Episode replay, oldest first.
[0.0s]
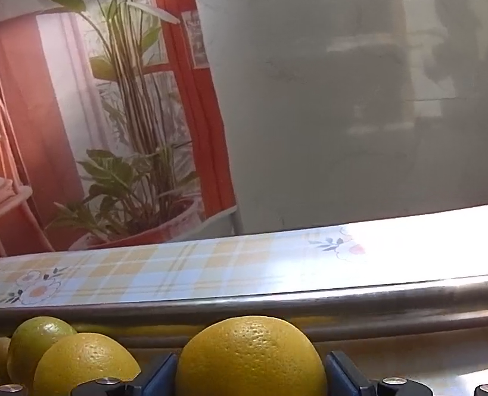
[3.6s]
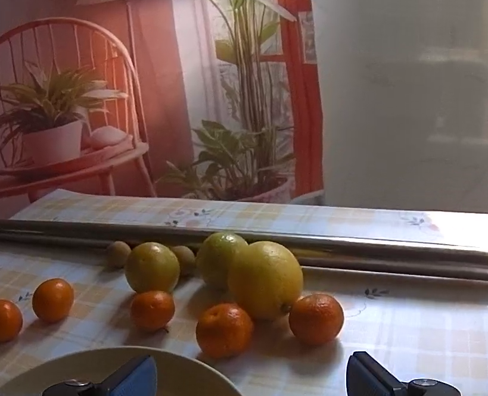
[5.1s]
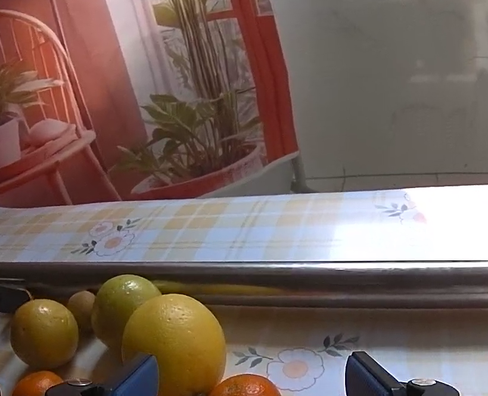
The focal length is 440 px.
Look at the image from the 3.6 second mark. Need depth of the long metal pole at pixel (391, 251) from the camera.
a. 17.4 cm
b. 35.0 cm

b

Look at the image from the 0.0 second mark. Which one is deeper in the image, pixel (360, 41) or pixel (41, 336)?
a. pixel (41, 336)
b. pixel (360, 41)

b

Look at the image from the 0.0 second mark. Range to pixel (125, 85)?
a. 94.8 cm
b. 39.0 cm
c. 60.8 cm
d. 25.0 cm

a

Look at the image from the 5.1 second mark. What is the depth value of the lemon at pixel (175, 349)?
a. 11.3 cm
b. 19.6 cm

b

